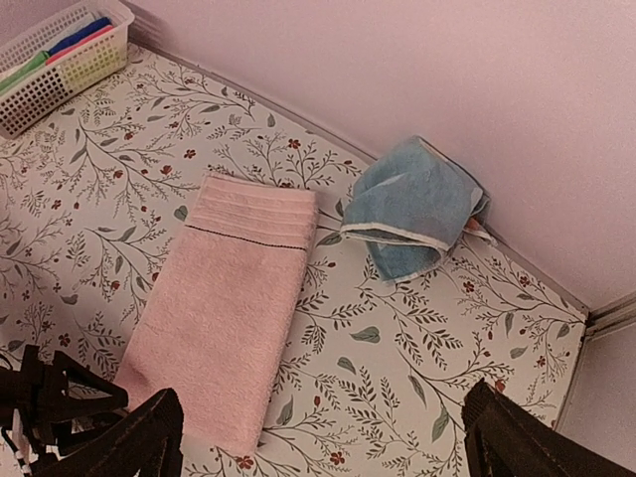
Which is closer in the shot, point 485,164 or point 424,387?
point 424,387

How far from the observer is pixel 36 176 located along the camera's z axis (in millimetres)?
396

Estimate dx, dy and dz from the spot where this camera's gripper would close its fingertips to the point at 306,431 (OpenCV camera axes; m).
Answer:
(-0.014, 0.139, 0.201)

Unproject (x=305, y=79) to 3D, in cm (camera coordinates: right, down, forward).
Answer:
(-2.0, -21.7, 43.8)

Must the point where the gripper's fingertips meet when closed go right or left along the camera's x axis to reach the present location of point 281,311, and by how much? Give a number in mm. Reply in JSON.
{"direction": "left", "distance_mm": 41}

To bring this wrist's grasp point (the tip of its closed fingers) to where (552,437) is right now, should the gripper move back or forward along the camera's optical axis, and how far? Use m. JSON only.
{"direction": "back", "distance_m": 0.038}

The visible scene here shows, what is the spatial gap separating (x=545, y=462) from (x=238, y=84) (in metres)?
0.578

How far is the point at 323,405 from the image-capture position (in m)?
0.309

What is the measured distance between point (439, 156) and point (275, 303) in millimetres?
251

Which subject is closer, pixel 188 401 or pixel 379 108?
pixel 188 401

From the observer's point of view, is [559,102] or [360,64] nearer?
[559,102]

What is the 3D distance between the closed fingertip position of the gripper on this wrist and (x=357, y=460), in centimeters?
25.7

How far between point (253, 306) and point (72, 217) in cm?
28.4

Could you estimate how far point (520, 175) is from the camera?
343 mm

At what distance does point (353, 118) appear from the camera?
441mm

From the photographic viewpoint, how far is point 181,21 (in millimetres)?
476

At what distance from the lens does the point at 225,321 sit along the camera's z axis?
0.337 meters

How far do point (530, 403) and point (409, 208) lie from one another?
281mm

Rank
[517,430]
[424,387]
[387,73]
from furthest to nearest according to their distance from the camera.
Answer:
[387,73], [424,387], [517,430]

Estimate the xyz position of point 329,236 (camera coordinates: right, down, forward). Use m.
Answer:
(0.012, 0.000, 0.398)

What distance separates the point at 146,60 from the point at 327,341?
1.971 ft

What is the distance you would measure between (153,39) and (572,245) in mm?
813

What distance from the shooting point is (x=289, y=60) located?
42.5 centimetres

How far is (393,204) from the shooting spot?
352 mm

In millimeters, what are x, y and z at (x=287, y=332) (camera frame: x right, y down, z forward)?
(-33, 98, 336)

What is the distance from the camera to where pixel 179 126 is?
45.8 cm

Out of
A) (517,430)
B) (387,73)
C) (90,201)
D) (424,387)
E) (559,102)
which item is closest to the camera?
(517,430)
